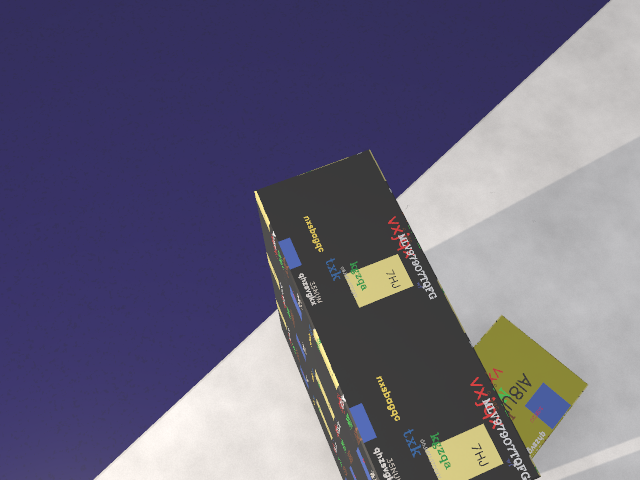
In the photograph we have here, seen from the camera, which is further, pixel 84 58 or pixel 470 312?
pixel 84 58

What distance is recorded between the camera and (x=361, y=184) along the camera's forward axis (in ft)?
0.98

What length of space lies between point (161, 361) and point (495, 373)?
0.82 metres

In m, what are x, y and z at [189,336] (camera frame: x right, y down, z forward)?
(-0.236, 0.175, 1.179)

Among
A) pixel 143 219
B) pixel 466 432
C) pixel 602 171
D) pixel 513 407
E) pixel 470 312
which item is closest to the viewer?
pixel 466 432

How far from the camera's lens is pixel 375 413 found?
0.26m

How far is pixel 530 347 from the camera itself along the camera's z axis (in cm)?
46.1

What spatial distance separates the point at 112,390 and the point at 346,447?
91.0cm

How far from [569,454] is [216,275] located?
0.86 meters

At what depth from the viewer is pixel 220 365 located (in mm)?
486

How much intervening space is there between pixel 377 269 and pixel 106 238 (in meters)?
1.07

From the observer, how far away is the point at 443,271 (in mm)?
516

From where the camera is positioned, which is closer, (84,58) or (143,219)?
(143,219)

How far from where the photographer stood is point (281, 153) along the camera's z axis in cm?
133.9

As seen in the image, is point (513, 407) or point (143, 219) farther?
point (143, 219)

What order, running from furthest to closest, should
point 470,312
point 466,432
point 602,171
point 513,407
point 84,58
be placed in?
1. point 84,58
2. point 602,171
3. point 470,312
4. point 513,407
5. point 466,432

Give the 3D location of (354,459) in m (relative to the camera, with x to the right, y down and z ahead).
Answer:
(0.016, 0.104, 0.307)

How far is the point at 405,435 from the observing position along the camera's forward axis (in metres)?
0.25

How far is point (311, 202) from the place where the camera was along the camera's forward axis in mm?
295

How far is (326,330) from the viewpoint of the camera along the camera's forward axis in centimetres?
27.1

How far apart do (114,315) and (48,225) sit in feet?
0.79

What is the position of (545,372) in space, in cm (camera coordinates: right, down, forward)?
(15.7, 9.2, 45.4)

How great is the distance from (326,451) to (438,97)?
106.9 centimetres
